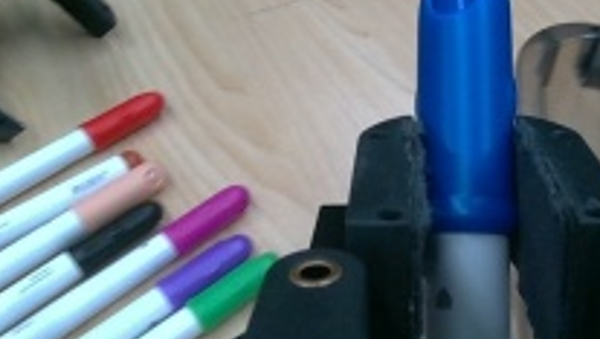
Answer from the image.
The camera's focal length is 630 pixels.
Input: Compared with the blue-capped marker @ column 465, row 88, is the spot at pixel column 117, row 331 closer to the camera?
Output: No.
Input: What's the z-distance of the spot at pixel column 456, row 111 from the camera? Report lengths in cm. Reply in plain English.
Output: The z-distance from the camera to the spot at pixel column 456, row 111 is 10.9 cm.
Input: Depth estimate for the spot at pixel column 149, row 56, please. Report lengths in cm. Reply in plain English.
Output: From where the picture was taken, the spot at pixel column 149, row 56 is about 41.8 cm away.
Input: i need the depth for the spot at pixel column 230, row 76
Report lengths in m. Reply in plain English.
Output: The distance from the camera to the spot at pixel column 230, row 76 is 0.406 m.
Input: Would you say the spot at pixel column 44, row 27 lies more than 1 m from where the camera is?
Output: No.
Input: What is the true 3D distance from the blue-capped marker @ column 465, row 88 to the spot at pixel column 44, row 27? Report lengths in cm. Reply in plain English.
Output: The spot at pixel column 44, row 27 lies at a distance from the blue-capped marker @ column 465, row 88 of about 38.2 cm.
